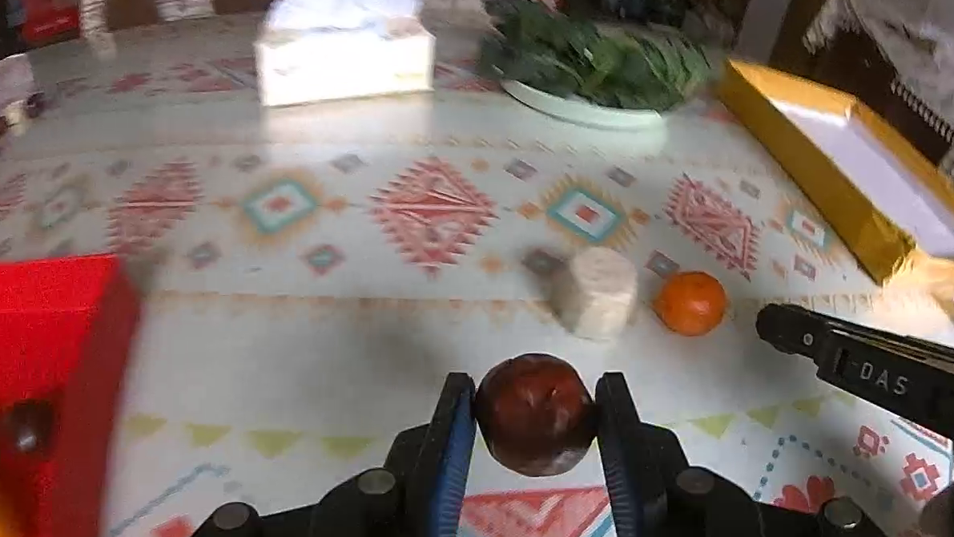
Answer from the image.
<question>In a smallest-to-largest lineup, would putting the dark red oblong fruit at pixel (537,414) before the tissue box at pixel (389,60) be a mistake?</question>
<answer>no</answer>
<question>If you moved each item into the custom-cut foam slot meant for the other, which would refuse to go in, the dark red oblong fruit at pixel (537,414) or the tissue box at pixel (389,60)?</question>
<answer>the tissue box</answer>
